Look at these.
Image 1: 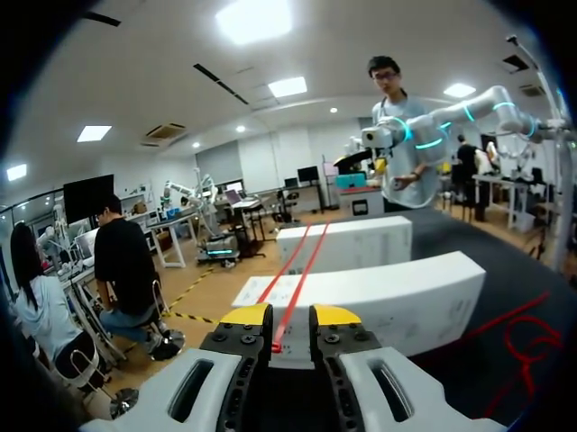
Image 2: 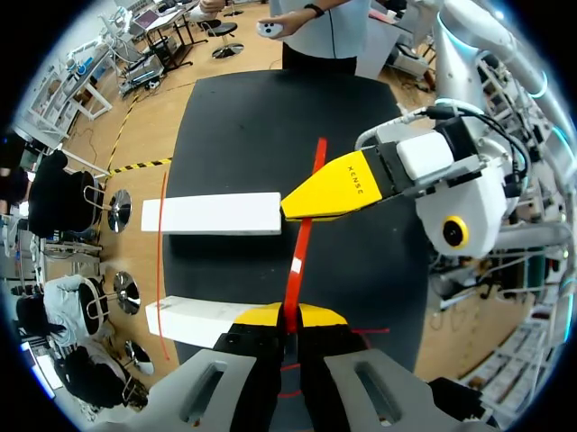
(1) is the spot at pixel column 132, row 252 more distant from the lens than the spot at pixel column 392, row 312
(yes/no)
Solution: Yes.
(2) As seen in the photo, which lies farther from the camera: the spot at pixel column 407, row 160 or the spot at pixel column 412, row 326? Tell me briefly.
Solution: the spot at pixel column 412, row 326
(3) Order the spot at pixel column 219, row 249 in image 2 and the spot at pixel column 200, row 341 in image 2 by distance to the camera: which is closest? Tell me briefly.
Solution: Pretty sure it's the spot at pixel column 200, row 341 in image 2.
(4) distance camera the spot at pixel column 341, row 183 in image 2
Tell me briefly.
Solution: Roughly 0.09 m from the viewpoint.
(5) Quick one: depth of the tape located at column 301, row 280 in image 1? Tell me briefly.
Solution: 0.20 m from the camera.
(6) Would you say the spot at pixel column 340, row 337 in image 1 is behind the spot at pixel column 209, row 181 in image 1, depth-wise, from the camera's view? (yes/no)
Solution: No.
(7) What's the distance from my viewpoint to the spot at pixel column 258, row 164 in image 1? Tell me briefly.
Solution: The spot at pixel column 258, row 164 in image 1 sits about 5.03 m away.
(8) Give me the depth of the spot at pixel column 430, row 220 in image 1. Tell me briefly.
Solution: I'd estimate 0.63 m.
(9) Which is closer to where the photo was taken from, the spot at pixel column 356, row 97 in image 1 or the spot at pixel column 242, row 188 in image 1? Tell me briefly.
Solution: The closer one is the spot at pixel column 356, row 97 in image 1.
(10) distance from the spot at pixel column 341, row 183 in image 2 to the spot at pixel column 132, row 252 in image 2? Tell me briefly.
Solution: About 1.70 m apart.
